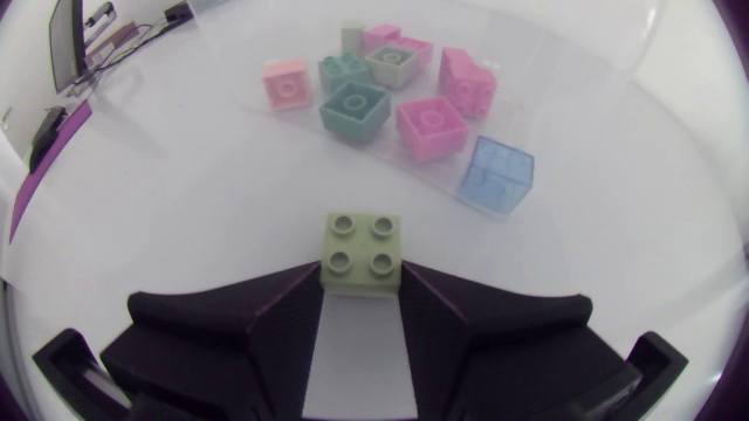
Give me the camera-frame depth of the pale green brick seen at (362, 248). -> Its depth is about 4.0 inches.
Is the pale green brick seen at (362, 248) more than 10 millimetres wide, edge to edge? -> Yes
